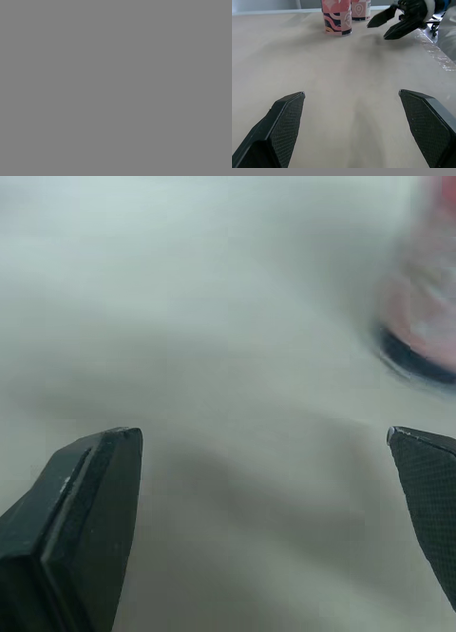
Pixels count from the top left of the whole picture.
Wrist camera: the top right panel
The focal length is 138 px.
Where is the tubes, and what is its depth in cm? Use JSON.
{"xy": [337, 18], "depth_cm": 30.9}
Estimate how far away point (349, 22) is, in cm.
32.6
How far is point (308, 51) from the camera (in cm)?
28.3
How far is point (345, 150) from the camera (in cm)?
11.8
